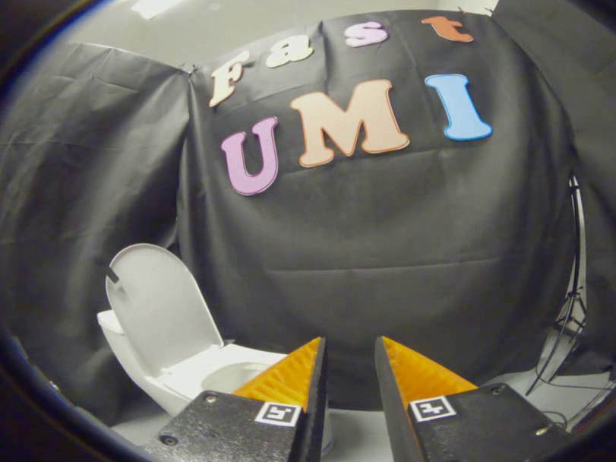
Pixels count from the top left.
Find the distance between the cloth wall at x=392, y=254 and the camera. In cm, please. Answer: About 68.6 cm
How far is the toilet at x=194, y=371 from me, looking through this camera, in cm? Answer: About 53.0 cm
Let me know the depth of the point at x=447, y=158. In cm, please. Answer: About 61.2 cm
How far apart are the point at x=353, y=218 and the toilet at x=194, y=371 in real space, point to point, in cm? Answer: About 73.3 cm
